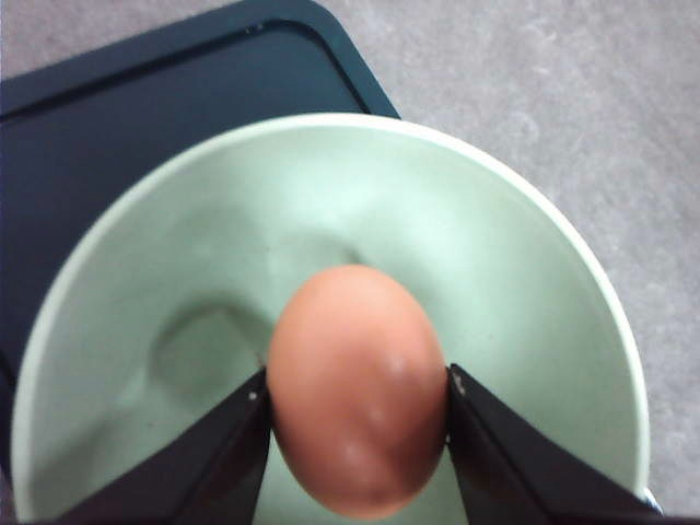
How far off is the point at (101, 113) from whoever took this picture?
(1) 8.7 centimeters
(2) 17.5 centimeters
(2) 17.5 centimeters

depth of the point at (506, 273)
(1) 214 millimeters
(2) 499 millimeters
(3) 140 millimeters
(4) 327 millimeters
(3) 140 millimeters

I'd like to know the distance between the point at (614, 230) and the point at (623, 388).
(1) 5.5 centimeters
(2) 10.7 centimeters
(2) 10.7 centimeters

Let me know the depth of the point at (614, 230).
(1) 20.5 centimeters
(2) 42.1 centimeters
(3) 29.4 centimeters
(1) 20.5 centimeters

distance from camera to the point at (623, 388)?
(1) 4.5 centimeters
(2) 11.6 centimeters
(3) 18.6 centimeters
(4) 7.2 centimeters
(2) 11.6 centimeters

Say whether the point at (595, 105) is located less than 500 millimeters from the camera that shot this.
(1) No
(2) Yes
(2) Yes

